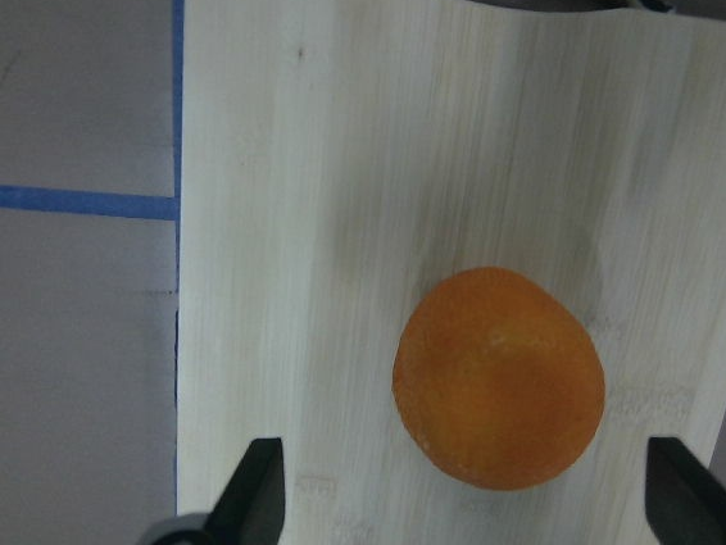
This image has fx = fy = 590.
**Identify the direction, left or right, in which the orange at (497, 377) must move to be horizontally centred in the picture. Format: JSON**
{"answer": "left"}

**Imagine someone sliding the orange at (497, 377) over to the cutting board at (321, 186). Right or left, in the image? Format: JSON**
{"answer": "left"}

**is the orange at (497, 377) less than 0.13 m across
Format: JSON**
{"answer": true}

**Toward the orange at (497, 377) in the image: is the cutting board at (321, 186) moved up or down? Format: JSON**
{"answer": "down"}

